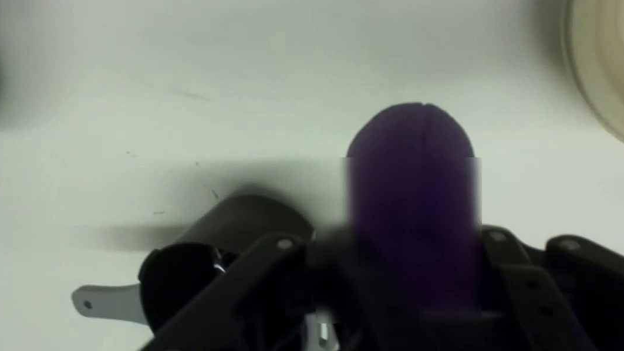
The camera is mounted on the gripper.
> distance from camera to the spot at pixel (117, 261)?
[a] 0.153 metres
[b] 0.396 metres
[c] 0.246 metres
[b] 0.396 metres
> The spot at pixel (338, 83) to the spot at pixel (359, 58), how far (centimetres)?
2.1 centimetres
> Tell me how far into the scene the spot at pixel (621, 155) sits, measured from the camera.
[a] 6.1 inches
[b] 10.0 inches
[b] 10.0 inches
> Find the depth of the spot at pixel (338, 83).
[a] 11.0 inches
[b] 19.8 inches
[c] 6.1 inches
[a] 11.0 inches
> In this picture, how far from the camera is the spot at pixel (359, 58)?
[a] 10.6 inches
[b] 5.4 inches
[a] 10.6 inches
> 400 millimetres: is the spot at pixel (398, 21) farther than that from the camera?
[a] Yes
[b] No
[b] No
